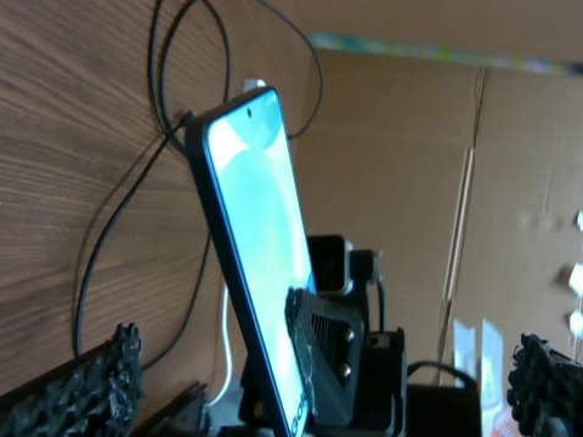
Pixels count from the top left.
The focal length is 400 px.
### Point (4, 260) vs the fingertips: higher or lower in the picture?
higher

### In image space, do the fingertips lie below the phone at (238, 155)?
yes

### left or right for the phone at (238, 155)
left

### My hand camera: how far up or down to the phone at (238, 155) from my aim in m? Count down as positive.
-0.031

